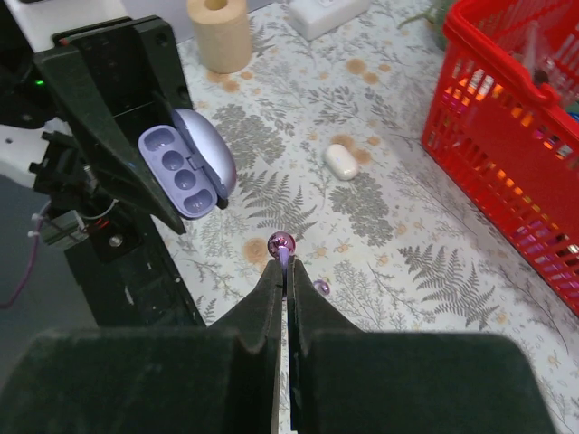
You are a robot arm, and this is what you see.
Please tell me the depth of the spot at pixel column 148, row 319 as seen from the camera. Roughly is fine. About 50 cm
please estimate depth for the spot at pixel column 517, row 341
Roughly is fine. About 48 cm
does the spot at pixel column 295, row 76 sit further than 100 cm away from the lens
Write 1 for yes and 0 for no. 0
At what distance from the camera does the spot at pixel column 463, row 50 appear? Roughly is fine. About 40 cm
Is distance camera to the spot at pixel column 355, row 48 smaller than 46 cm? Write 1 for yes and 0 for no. 0
